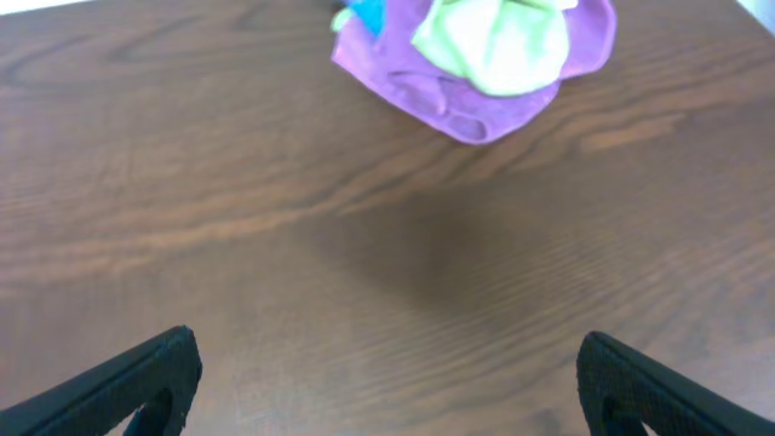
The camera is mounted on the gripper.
Along the approach direction, how far must the gripper still advance to reach the purple cloth at (477,116)? Roughly is fine.
around 274mm
how far up or down should you move the gripper, in its own frame, to line up on the purple cloth at (477,116)? Roughly is fine.
up 8mm
Where does the purple cloth at (477,116) sit laterally compared with the fingertips? Roughly is fine.
right 79mm
